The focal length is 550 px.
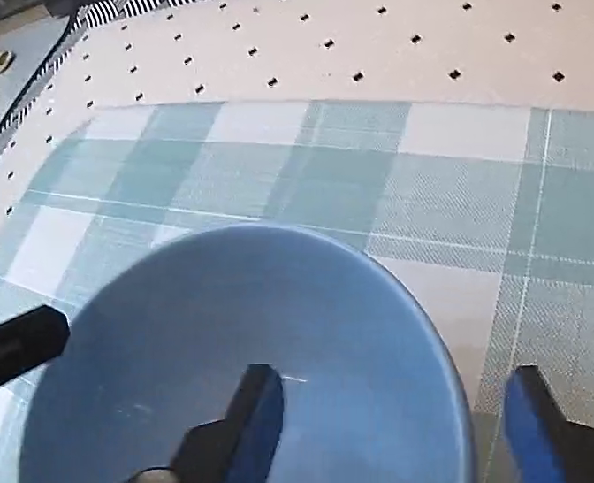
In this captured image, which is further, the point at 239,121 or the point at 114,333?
the point at 239,121

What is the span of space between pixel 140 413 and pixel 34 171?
1.49 m

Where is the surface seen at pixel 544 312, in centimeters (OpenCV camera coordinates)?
(13.0, 3.8, 26.1)

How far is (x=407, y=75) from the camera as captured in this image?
1.12 meters

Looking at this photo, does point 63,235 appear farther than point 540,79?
No

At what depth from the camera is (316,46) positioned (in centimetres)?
128.6

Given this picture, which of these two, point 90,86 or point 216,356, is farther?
point 90,86

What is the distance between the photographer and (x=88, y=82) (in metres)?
1.64

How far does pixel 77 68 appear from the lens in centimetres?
173.3

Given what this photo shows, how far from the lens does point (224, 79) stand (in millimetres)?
1354

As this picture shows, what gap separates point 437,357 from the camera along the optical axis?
0.17 m

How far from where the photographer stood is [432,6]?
3.998 ft

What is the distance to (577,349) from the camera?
0.24 meters

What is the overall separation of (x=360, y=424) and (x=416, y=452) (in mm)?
38

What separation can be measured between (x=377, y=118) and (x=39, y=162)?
1.43 metres

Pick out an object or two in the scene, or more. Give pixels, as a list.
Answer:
- blue bowl [346, 474]

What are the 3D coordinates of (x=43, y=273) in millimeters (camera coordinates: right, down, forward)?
(-222, 26, 433)

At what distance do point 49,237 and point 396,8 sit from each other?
109.9cm
